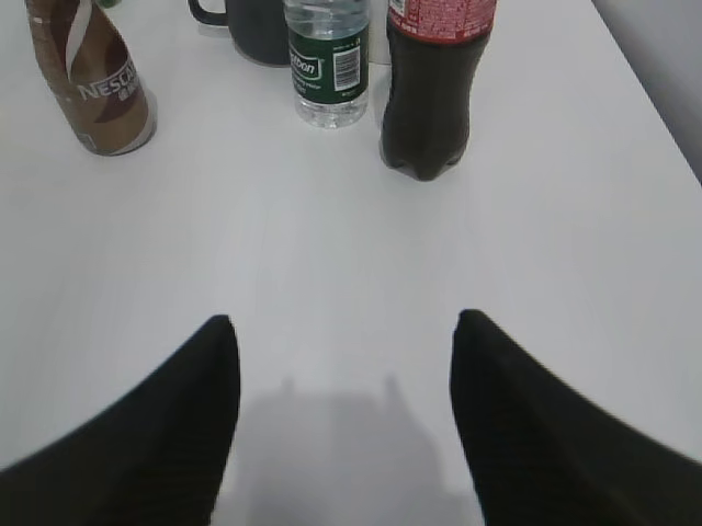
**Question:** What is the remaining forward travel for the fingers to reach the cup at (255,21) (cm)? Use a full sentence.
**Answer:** For the fingertips to be even with the cup at (255,21), the arm must advance 35.9 cm.

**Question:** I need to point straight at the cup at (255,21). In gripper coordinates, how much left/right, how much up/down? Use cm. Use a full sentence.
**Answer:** The in-plane displacement from the gripper axis to the cup at (255,21) amounts to 6.6 cm left and 5.6 cm up.

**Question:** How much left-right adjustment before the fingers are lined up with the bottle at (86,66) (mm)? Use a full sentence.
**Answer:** Taken left-right from the claw, the bottle at (86,66) is located 155 mm left.

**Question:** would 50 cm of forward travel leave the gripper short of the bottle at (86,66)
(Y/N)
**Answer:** N

